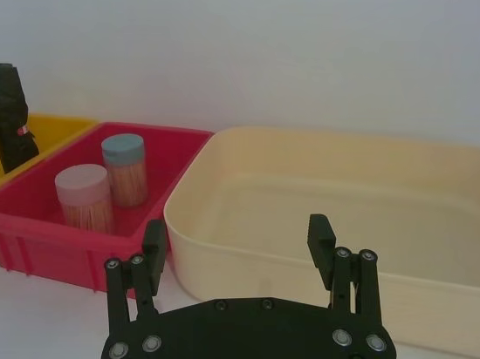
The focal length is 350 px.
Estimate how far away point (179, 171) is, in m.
0.51
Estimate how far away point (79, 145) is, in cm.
45.6
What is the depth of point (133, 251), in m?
0.27
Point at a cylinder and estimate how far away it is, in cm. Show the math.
Location: (122, 149)
Edge pixels: (121, 134), (131, 205)
Apparent size = √((131 - 121)² + (205 - 134)²) = 72 px
True size ≈ 9.0 cm
Distance from the camera = focal length · true size / apparent size = 350 · 9.0 / 72 = 43.8 cm
